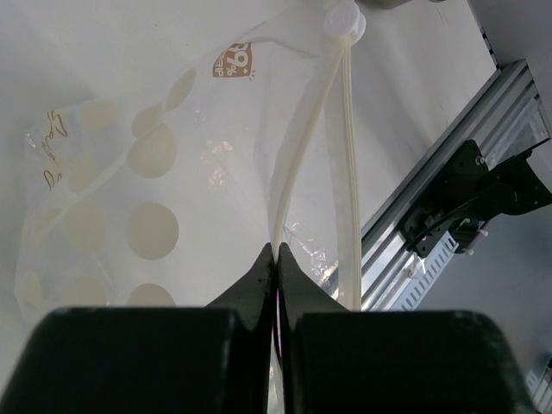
Prompt: What's the distance between the spot at (31,67) and the spot at (215,211), in cm?
Response: Approx. 20.2 centimeters

Prompt: What is the depth value of the spot at (178,204), in cm?
Response: Approx. 35.7 centimeters

Prompt: Is the gap between the camera and the spot at (175,323) smaller than 6 centimeters? True or false?
Response: True

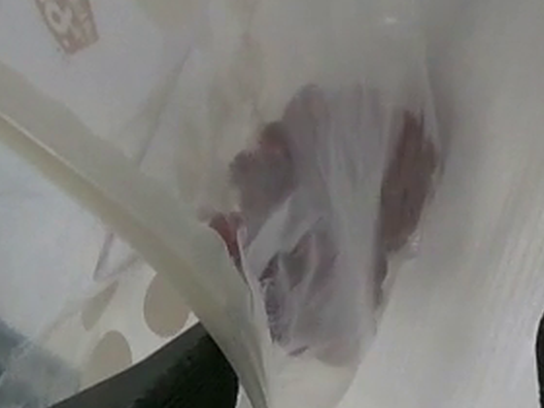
Prompt: What's the distance between the spot at (525,70) and the spot at (405,389), in cm?
Response: Approx. 17.4 centimeters

Prompt: What is the depth value of the spot at (508,311), in cm?
Response: Approx. 36.0 centimeters

Prompt: Is the gap between the camera and the spot at (541,294) smaller than 15 centimeters? True or false?
Response: False

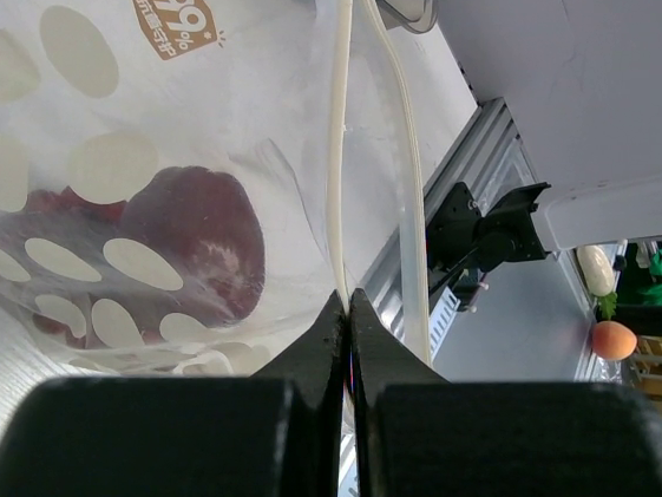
Prompt: What's the distance between the spot at (79,132) and the spot at (365,308), in cm?
Response: Approx. 27.8 centimeters

Prompt: What is the depth value of the spot at (365,308), in cm?
Response: Approx. 12.6 centimeters

Prompt: Is the gap between the camera and the spot at (347,161) smaller than 30 centimeters? True or false?
Response: False

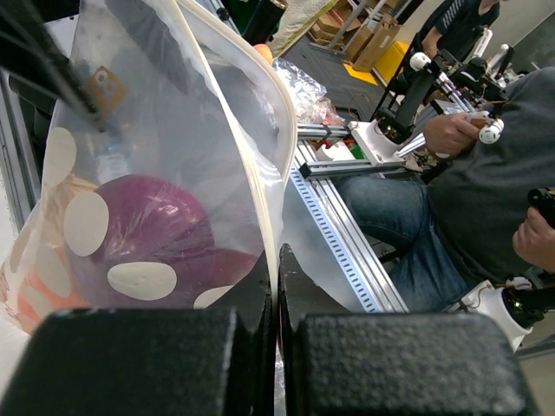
Prompt: What's the distance between the spot at (88,153) and the spot at (333,72), in cm?
Response: Approx. 383.6 centimeters

Prompt: What is the depth value of the spot at (390,84), in cm?
Response: Approx. 269.7 centimeters

Prompt: Is the gap between the camera and the spot at (333,72) smaller than 700 centimeters? True or false?
Response: True

